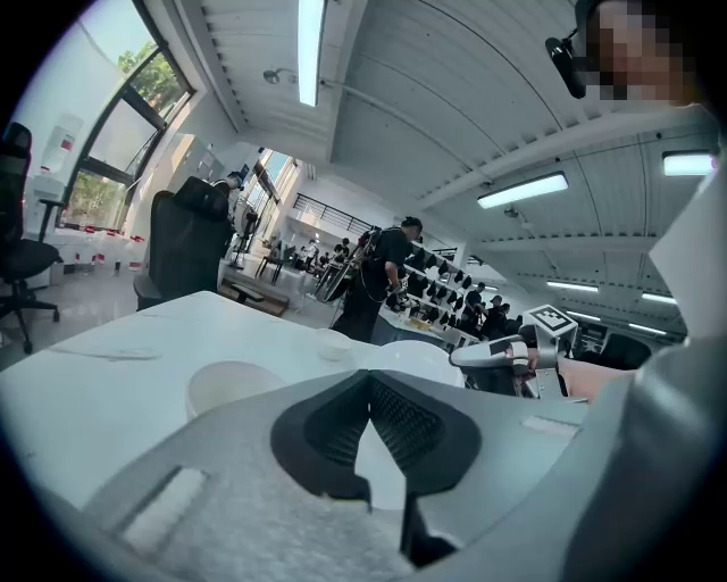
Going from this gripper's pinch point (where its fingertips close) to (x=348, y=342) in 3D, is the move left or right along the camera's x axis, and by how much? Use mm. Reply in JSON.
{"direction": "left", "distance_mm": 54}

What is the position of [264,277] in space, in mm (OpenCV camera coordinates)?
(-2071, -173, 3185)

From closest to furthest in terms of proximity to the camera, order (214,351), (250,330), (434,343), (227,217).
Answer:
(214,351) → (250,330) → (227,217) → (434,343)

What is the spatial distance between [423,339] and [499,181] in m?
2.351

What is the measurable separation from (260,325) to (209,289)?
2.666 feet

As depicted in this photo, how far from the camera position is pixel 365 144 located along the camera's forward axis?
2243 mm

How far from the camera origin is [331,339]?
1.356ft

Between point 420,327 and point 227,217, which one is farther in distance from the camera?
point 420,327

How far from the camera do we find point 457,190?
2.239 metres

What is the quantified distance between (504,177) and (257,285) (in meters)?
4.000

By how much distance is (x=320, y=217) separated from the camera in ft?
17.148

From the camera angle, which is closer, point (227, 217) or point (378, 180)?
point (227, 217)

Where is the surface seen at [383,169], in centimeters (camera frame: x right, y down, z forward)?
(30.2, -208.4, 272.4)

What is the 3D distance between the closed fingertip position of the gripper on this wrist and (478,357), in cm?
17.4

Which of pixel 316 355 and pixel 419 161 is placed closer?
pixel 316 355

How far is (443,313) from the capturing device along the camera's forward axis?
3.070m

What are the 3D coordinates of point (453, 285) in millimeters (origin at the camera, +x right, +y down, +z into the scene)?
(1708, -12, 3155)

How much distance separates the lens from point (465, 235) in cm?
357.5

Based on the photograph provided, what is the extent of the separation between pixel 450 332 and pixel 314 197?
5.396 metres

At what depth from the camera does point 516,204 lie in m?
1.954

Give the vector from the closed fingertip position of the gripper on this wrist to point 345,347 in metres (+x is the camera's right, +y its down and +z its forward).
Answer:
(-0.057, 0.092, 0.287)

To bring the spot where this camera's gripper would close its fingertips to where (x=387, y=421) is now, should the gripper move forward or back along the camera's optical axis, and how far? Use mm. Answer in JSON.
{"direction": "back", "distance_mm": 22}

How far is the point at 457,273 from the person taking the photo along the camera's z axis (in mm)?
3045

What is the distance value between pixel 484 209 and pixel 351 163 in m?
2.537

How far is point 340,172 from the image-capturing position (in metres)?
2.809

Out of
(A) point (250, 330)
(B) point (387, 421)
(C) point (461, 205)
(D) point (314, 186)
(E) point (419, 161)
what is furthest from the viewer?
(D) point (314, 186)

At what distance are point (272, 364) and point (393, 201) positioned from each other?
3.488m
